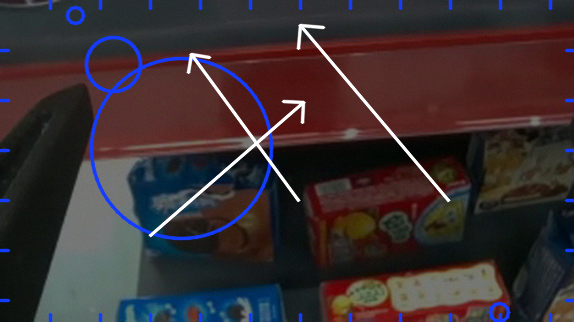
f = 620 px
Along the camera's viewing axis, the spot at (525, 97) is 9.6 inches out.
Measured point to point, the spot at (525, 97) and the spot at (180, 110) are 5.3 inches apart.
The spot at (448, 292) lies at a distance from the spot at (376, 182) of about 4.7 inches.
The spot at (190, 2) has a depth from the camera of 9.7 inches.
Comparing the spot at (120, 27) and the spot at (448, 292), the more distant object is the spot at (448, 292).
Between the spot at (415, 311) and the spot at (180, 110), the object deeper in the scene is the spot at (415, 311).
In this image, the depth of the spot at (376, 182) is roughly 22.6 inches.
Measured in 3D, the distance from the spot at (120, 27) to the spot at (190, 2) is 1.2 inches.
